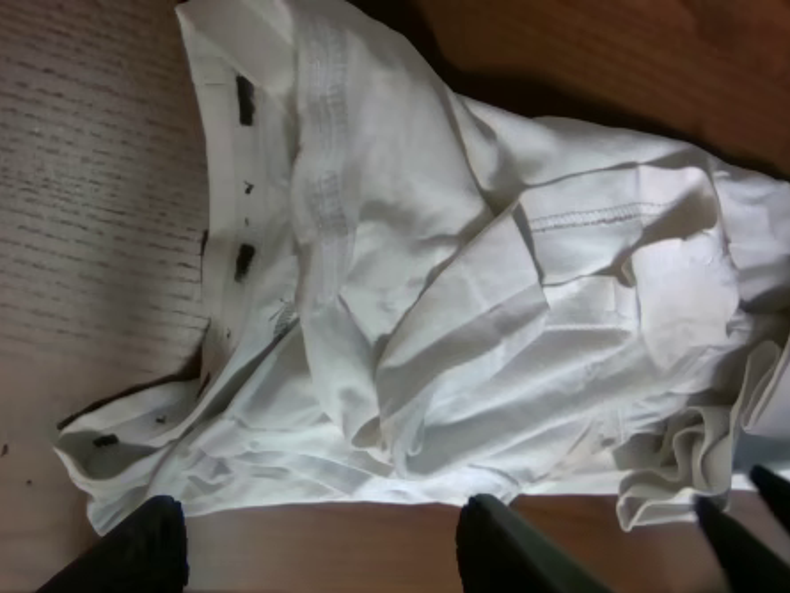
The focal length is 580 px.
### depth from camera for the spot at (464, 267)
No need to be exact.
18 cm

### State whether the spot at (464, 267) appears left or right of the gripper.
Right

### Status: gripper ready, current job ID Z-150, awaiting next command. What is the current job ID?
Z-150

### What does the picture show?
A crumpled white piece of clothing with some dark marks lies on a wooden surface, with dark gripper parts at the bottom edge.

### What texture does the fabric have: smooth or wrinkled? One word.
Wrinkled

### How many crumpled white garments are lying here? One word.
One

